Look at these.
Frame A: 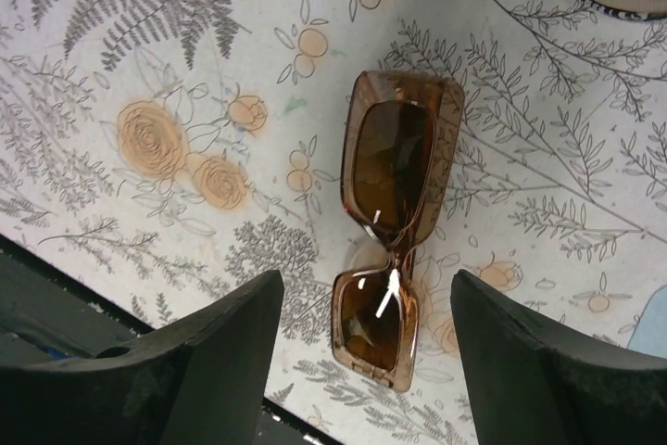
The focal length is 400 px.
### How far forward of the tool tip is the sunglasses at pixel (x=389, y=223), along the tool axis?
1.8 cm.

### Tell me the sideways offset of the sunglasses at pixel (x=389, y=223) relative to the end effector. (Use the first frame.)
Right 0.9 cm.

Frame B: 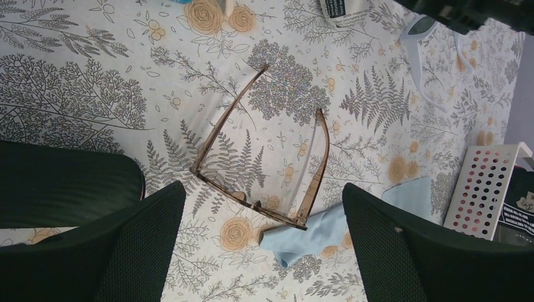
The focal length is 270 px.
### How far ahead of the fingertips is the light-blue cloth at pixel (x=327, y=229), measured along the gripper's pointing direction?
7.3 cm.

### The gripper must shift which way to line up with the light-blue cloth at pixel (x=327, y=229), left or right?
Right.

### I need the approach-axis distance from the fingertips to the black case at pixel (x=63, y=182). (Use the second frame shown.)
3.1 cm.

